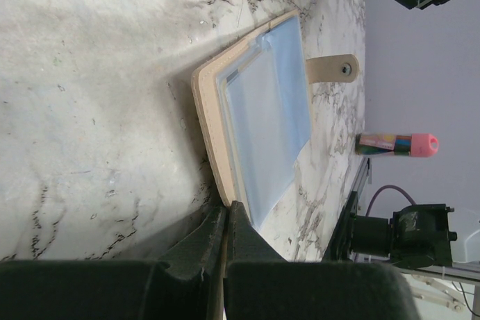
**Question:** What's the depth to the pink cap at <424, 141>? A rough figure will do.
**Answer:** 52 cm

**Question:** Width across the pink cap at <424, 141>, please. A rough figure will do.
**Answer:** 5 cm

